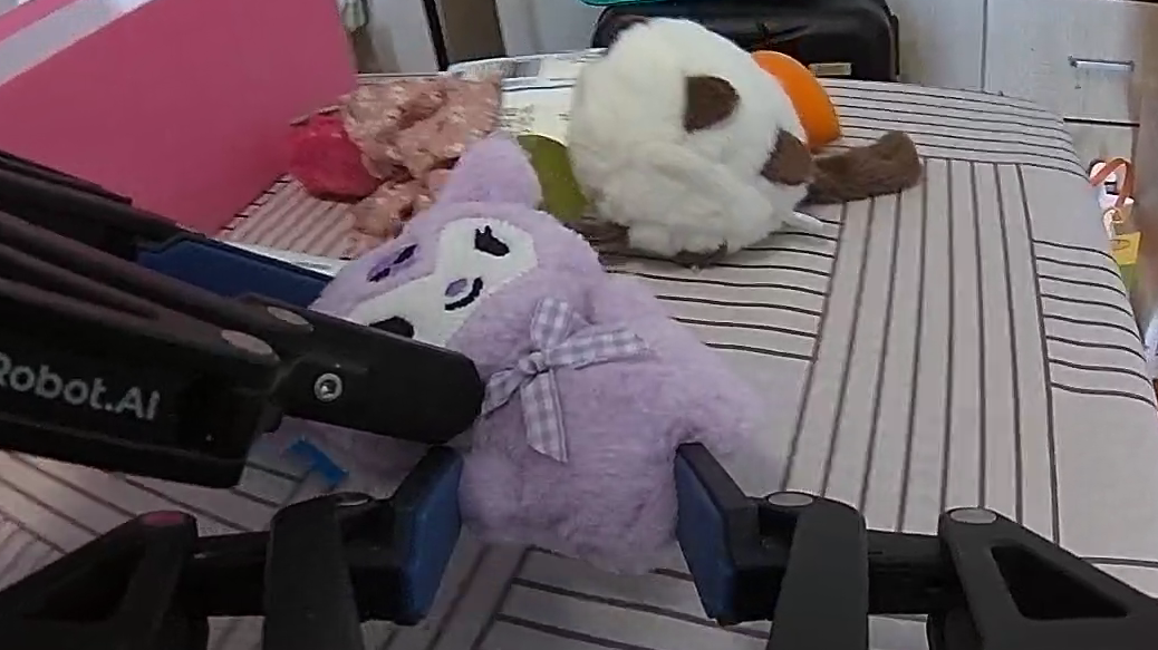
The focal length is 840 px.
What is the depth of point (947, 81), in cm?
100.1
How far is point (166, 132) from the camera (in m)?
0.31
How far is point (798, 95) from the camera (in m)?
0.31
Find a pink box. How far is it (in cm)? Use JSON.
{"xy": [160, 77], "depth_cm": 29.9}
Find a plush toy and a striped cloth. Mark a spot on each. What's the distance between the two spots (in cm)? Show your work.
Plush toy: pixel (693, 157), depth ≈ 24.0 cm
Striped cloth: pixel (941, 349), depth ≈ 22.0 cm
Difference across the image ≈ 8.9 cm
Depth difference = 24.0 − 22.0 = 2.0 cm
Total distance = √(difference across the image² + depth difference²) = √(8.9² + 2.0²) = 9.1 cm
